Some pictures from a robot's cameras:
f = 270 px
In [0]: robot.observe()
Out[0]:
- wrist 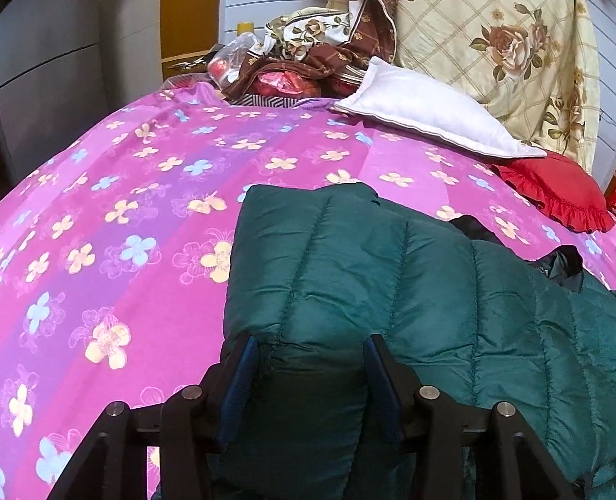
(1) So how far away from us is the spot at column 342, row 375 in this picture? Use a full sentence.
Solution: Judging by eye, the spot at column 342, row 375 is 9.7cm from the camera.
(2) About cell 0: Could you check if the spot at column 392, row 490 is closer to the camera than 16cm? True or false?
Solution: true
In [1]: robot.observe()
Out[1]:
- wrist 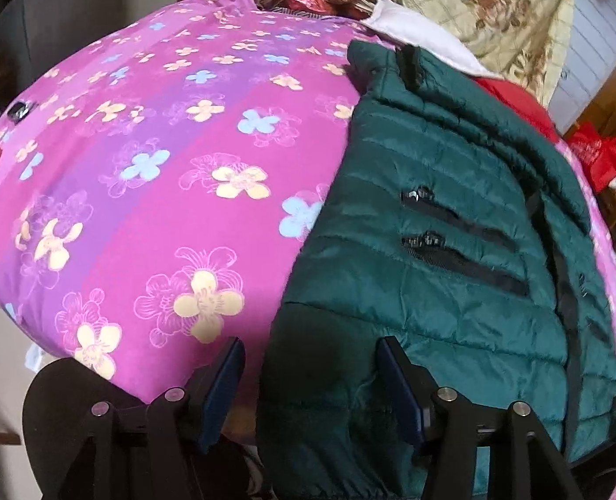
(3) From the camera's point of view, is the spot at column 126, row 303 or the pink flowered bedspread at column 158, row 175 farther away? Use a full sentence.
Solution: Seen from the camera, of the pink flowered bedspread at column 158, row 175 and the spot at column 126, row 303 the further one is the pink flowered bedspread at column 158, row 175.
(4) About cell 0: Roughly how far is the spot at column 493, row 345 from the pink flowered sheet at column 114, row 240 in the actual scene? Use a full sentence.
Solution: A string stretched from the spot at column 493, row 345 to the pink flowered sheet at column 114, row 240 would measure 29.8cm.
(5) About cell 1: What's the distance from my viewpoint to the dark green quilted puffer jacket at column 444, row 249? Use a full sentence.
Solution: Judging by eye, the dark green quilted puffer jacket at column 444, row 249 is 15.3cm from the camera.
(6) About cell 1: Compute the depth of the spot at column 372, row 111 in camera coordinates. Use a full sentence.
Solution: The spot at column 372, row 111 sits 22.2cm from the camera.
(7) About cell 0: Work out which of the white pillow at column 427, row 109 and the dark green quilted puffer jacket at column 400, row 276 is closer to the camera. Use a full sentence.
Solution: Between the dark green quilted puffer jacket at column 400, row 276 and the white pillow at column 427, row 109, the nearer to the camera turns out to be the dark green quilted puffer jacket.
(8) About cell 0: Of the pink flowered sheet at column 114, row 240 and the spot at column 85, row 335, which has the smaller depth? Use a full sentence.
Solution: Looking at the pink flowered sheet at column 114, row 240 and the spot at column 85, row 335, what sits nearer the lens is the spot at column 85, row 335.
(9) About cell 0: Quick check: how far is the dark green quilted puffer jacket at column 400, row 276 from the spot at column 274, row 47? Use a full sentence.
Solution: Going straight from the dark green quilted puffer jacket at column 400, row 276 to the spot at column 274, row 47 covers 77.2cm.
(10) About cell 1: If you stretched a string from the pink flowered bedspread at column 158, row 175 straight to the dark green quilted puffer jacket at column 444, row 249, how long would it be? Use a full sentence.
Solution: As the crow flies, the pink flowered bedspread at column 158, row 175 to the dark green quilted puffer jacket at column 444, row 249 is 20.5cm.
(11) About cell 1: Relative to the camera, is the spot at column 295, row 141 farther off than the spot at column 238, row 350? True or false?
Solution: true
